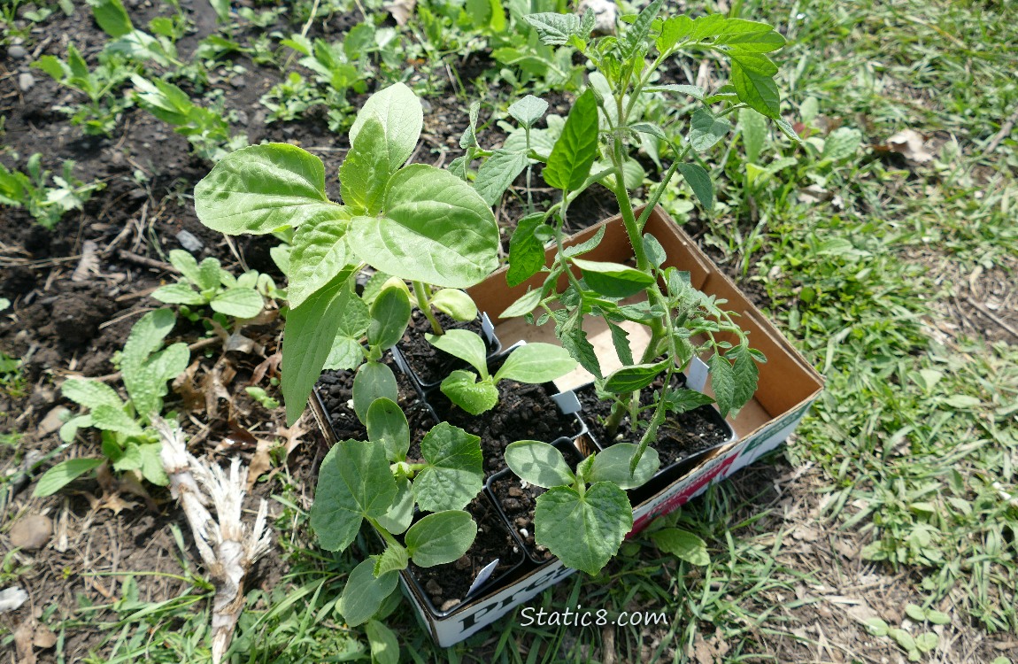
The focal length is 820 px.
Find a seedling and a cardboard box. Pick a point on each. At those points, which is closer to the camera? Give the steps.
Seedling: pixel (649, 273), depth ~ 39.4 cm
Cardboard box: pixel (751, 421), depth ~ 62.2 cm
Depths: 39.4 < 62.2
Closer to the camera: seedling
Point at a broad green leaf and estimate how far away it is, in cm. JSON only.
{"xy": [311, 341], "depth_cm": 41.9}
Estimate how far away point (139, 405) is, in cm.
61.2
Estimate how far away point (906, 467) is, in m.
0.617
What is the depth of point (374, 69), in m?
0.805
